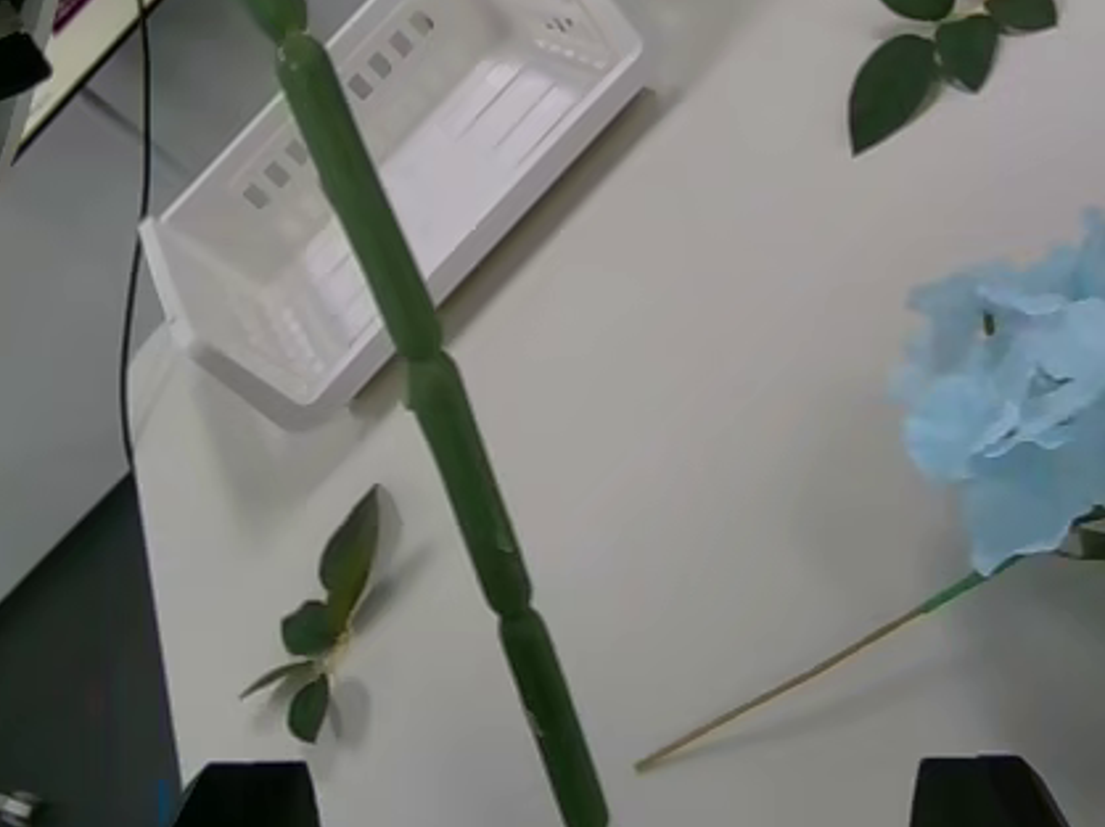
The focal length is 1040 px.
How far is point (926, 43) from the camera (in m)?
0.557
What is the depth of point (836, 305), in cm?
49.9
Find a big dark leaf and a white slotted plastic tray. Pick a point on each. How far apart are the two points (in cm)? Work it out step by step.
Big dark leaf: pixel (894, 80), depth: about 55.7 cm
White slotted plastic tray: pixel (485, 64), depth: about 88.2 cm
Offset in the image plane: about 26.3 cm
Depth offset = 88.2 - 55.7 = 32.5 cm
Total distance = sqrt(offset in the image plane^2 + depth offset^2) = sqrt(26.3^2 + 32.5^2) = 41.8 cm
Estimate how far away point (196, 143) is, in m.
2.252
